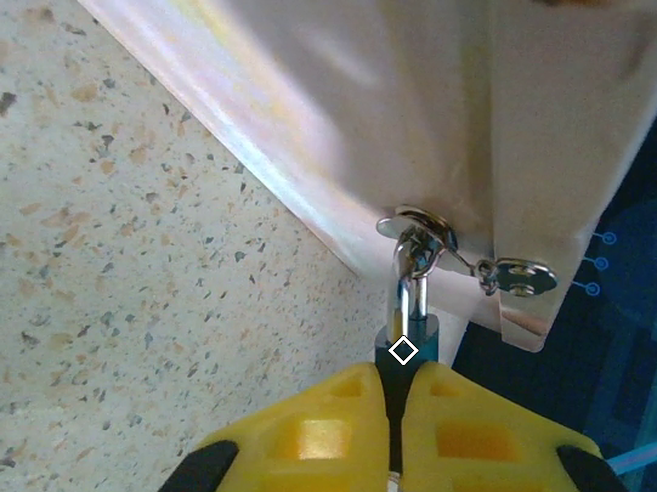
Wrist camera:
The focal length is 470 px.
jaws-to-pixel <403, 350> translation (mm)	right 2; up 11; forward 0
